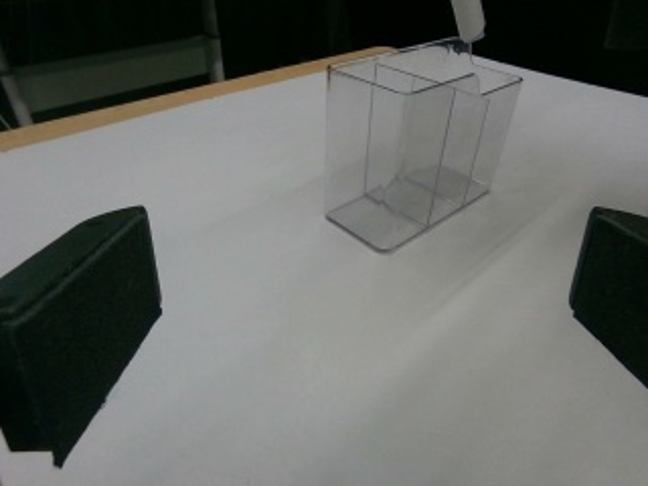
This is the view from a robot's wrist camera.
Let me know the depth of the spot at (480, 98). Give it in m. about 0.259 m
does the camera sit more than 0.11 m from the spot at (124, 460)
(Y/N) Y
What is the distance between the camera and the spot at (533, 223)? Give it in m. about 0.310 m
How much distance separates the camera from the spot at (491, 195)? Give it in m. about 0.342 m
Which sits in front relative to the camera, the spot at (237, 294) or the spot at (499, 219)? the spot at (237, 294)
